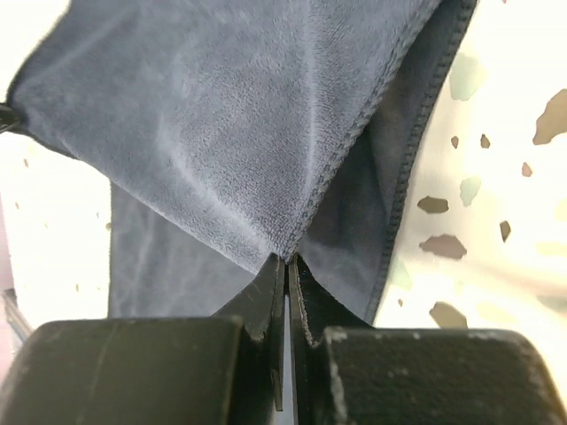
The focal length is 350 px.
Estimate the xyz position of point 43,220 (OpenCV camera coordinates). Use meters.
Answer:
(-0.351, 0.003, 0.491)

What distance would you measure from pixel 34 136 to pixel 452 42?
29.8cm

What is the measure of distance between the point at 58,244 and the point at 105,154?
12.26 inches

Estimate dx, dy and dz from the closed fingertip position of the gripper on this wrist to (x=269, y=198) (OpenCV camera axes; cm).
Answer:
(-0.8, -2.7, 1.7)

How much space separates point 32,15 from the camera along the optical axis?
0.38m

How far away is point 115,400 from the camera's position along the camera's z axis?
0.03m

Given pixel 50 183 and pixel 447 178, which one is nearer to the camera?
pixel 447 178

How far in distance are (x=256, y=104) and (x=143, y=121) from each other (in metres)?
0.10

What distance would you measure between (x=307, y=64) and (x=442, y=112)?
67mm

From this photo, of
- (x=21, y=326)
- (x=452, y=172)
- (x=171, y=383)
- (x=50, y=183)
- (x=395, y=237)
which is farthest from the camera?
(x=21, y=326)

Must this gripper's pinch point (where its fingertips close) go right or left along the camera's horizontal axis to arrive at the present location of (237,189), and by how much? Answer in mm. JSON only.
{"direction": "left", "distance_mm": 26}

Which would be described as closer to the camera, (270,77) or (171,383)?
(171,383)

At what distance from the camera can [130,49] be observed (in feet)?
0.81

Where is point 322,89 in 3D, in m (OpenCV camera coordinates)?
(0.015, -0.059, 0.161)

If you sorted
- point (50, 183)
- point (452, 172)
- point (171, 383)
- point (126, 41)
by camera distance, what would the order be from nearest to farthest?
point (171, 383), point (452, 172), point (126, 41), point (50, 183)

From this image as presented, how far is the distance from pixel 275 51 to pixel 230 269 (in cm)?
15.4

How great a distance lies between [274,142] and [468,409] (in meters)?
0.16

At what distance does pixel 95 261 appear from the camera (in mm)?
413

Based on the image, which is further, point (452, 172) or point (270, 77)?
point (270, 77)

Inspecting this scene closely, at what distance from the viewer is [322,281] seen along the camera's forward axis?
0.702 ft

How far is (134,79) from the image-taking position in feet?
0.80

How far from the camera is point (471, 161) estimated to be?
0.495 ft

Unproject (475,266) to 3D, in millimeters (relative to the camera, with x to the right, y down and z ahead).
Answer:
(85, 22, 159)

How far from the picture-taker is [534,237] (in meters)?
0.14

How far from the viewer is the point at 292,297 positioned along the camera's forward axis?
0.315ft

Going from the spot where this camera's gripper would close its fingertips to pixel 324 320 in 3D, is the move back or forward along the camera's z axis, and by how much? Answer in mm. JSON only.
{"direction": "back", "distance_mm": 73}

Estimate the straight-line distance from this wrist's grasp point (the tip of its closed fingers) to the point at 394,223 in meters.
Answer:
0.06
